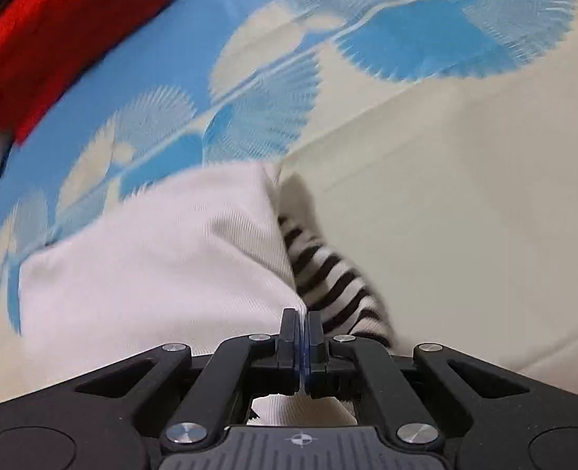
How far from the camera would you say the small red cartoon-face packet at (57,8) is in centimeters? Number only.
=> Small red cartoon-face packet not found
Give the depth of the bedspread at (490,189) relative to the camera. Give it in centimeters. Number only.
=> 22.7
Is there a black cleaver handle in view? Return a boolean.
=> False
